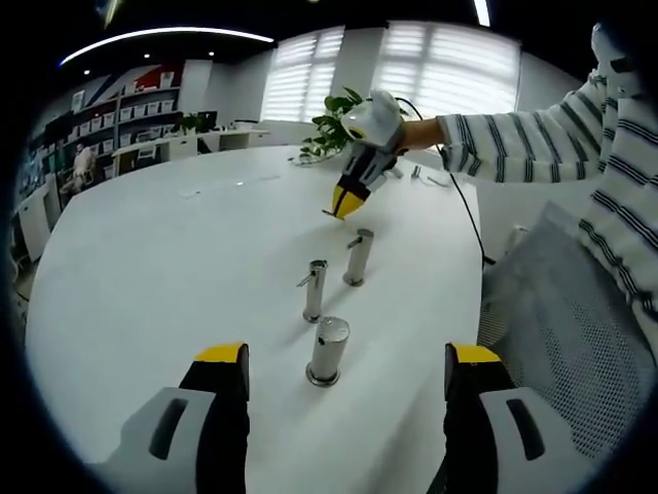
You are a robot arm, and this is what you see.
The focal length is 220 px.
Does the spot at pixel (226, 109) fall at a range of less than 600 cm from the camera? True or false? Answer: True.
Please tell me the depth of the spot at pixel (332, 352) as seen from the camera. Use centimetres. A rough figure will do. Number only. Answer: 12
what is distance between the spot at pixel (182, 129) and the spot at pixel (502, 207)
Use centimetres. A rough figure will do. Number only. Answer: 419
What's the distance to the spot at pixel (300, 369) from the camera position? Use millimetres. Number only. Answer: 152
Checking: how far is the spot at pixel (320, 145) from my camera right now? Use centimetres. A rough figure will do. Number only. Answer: 77
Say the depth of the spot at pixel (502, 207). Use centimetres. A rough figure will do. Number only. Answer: 182
